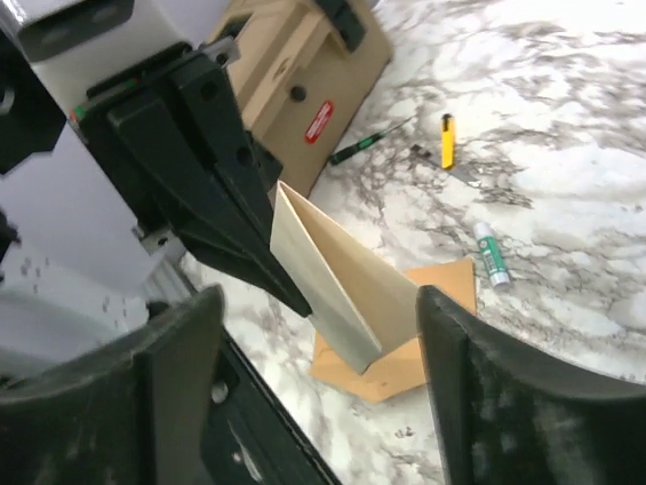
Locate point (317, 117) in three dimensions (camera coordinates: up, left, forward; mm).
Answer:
(199, 9, 711)

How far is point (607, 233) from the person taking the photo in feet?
1.454

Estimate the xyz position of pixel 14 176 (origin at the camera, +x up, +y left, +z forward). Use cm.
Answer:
(10.8, 50.6, 74.2)

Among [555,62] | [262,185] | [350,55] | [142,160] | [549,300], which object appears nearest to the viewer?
[142,160]

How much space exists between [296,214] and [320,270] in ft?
0.074

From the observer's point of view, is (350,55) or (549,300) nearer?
(549,300)

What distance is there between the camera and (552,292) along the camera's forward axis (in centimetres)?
45.1

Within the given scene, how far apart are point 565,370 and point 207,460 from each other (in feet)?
2.119

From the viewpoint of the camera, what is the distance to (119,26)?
0.174m

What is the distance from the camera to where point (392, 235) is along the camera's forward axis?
61.1 cm

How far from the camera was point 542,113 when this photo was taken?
0.554 metres

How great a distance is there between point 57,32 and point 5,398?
138mm

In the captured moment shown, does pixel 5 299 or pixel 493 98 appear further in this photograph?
pixel 493 98

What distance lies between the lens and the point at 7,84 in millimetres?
247

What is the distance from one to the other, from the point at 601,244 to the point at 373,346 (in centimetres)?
38.3

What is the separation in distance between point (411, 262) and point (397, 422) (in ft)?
0.635

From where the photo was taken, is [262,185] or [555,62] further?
[555,62]

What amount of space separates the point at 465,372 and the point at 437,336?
0.091 feet

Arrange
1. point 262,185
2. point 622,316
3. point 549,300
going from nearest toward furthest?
point 262,185 < point 622,316 < point 549,300

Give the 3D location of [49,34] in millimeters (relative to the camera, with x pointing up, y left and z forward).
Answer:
(69, 91, 150)

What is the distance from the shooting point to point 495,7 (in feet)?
2.287

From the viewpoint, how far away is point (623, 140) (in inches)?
18.74

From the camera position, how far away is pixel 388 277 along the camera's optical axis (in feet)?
0.508
